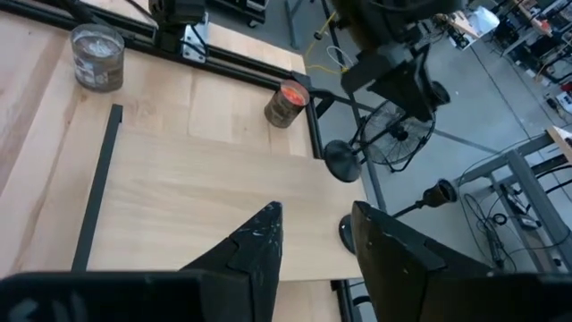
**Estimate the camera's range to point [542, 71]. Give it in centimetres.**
497.4 cm

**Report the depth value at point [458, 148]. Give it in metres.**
2.993 m

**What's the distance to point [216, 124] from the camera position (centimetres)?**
62.4 cm

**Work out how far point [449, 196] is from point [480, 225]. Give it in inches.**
104.3 in

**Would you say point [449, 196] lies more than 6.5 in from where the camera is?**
yes

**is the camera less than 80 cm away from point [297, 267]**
yes

